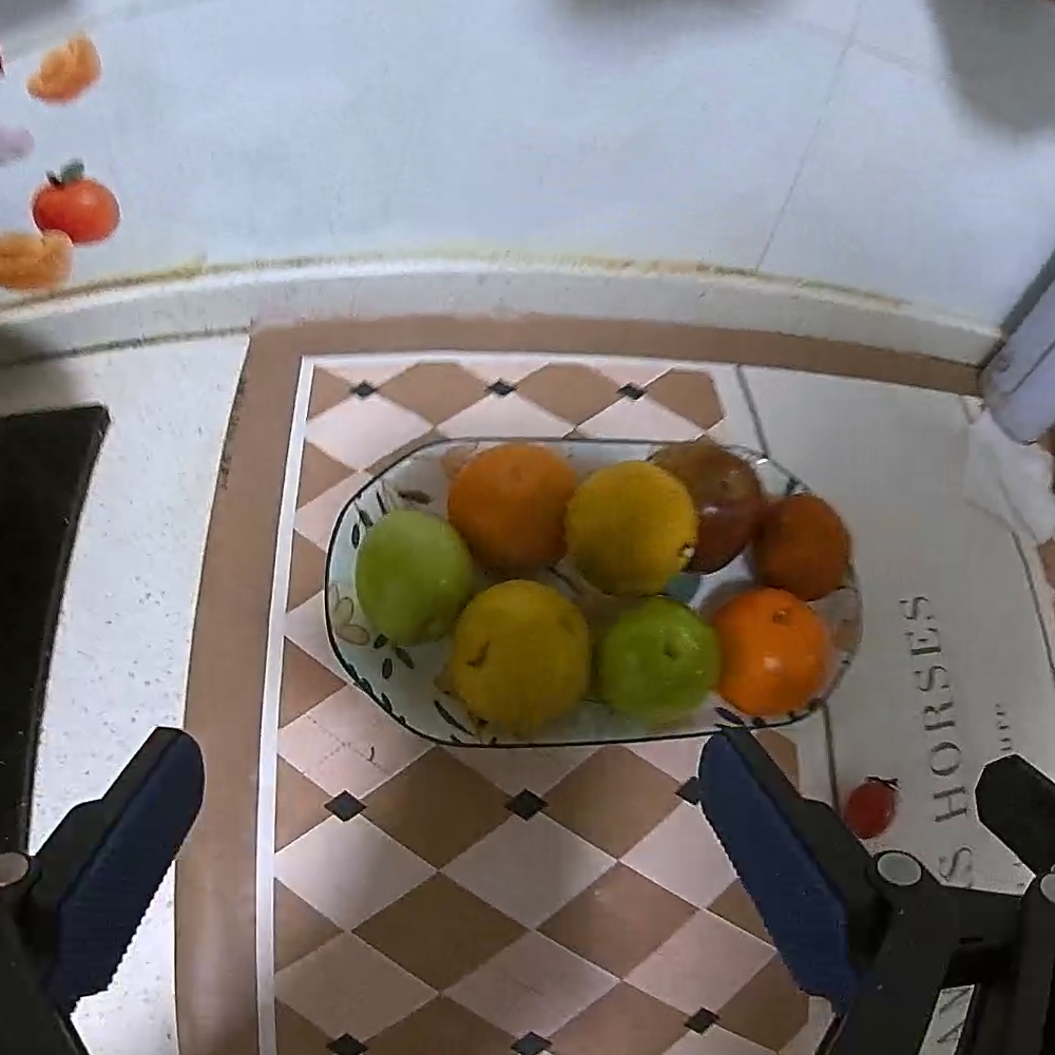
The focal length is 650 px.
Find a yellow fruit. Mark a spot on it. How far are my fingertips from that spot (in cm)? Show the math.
Where the fingertips would meet: pixel (446, 716), depth ≈ 13.1 cm
Yellow fruit: pixel (633, 519), depth ≈ 25.0 cm
Ahead = object depth - fingertip depth = 25.0 - 13.1 = 11.9 cm
Right of the fingertips ≈ 7.4 cm
Down from the fingertips ≈ -4.6 cm
Straight-line distance = sqrt(ahead^2 + right^2 + down^2) = sqrt(11.9^2 + 7.4^2 + (-4.6)^2) = 14.7 cm
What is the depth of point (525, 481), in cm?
29.2
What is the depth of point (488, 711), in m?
0.257
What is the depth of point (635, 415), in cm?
38.2
